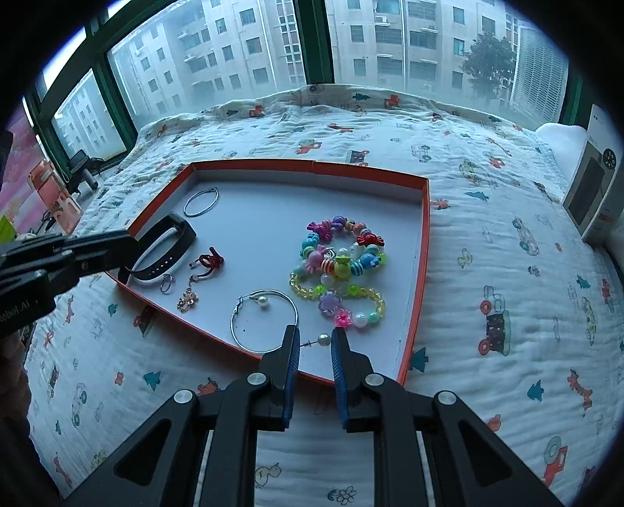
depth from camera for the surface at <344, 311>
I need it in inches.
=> About 6.2 in.
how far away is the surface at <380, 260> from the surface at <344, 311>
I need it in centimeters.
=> Around 4.3 cm.
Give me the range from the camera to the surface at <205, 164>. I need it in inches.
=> About 10.9 in from the camera.
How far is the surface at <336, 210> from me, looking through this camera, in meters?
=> The surface at <336, 210> sits about 0.222 m away.
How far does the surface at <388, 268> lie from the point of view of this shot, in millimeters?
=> Roughly 177 mm.
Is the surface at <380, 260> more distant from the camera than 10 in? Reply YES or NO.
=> NO.
